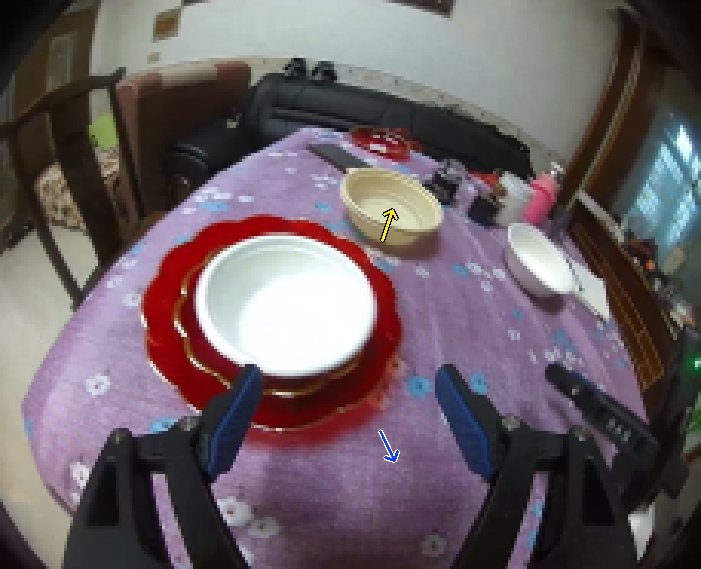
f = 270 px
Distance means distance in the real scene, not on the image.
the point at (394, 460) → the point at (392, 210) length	14 inches
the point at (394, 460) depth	7 inches
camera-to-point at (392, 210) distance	16 inches
